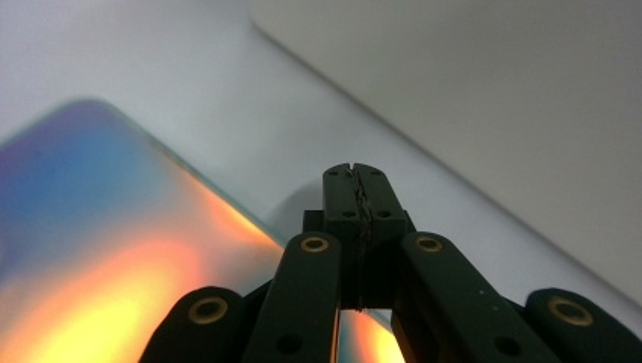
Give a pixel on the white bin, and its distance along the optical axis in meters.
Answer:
(483,114), 0.105 meters

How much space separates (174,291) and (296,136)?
67 millimetres

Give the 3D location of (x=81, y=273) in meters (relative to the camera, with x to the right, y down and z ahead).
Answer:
(-0.070, 0.027, 0.095)

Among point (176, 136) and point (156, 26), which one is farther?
point (156, 26)

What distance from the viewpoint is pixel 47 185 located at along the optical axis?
0.107 metres

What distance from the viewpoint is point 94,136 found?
117 millimetres

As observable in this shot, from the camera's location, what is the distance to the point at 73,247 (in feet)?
0.323

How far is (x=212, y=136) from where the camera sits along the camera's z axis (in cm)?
12.2

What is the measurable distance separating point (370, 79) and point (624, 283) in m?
0.109

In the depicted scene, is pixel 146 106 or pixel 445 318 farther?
pixel 146 106

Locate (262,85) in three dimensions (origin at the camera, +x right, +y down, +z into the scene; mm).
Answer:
(-24, -40, 137)

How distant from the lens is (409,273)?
6.5 cm

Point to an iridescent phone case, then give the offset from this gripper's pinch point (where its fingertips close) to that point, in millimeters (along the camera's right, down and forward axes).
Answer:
[99,248], offset (-78, 14, -13)

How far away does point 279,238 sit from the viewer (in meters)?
0.107

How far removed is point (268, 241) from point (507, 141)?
84mm

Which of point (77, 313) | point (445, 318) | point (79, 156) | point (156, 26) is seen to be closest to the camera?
point (445, 318)

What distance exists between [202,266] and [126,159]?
48mm

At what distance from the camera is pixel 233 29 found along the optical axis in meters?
0.152

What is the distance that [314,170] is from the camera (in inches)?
4.74
